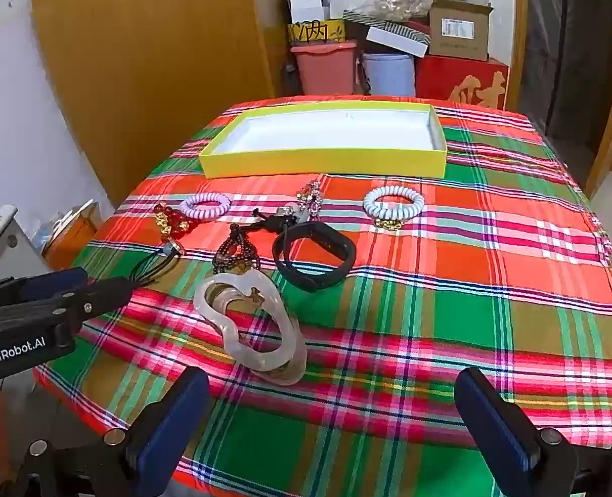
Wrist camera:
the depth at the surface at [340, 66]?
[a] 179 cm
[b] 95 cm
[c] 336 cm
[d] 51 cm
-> b
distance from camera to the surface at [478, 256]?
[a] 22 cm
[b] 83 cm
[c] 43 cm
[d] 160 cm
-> a
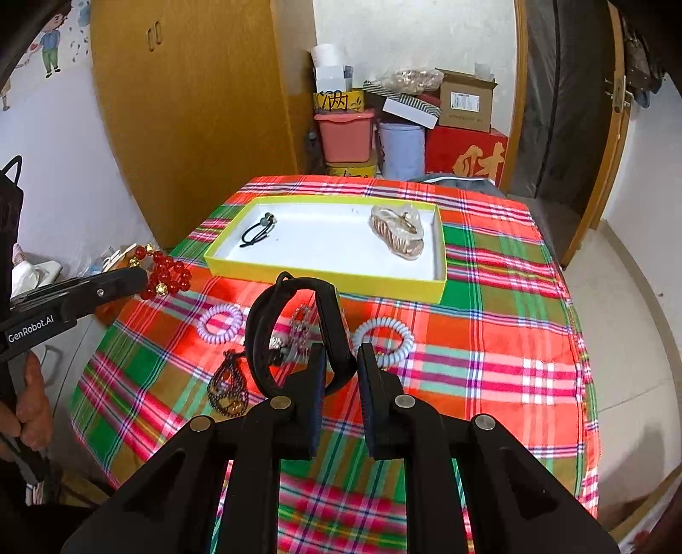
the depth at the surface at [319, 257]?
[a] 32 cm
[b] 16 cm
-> a
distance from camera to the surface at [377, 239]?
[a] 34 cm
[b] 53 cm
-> a
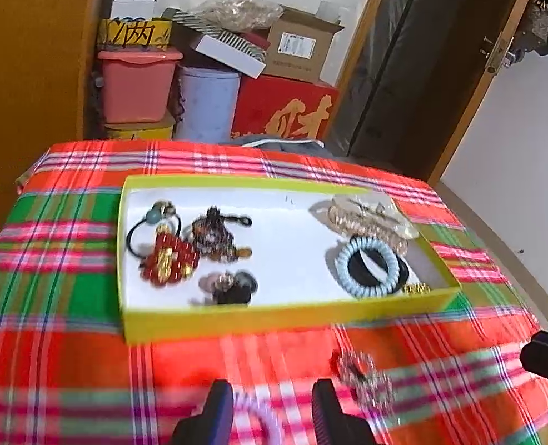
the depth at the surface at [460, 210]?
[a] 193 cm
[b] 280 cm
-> a
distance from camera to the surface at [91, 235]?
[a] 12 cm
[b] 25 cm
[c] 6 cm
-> b
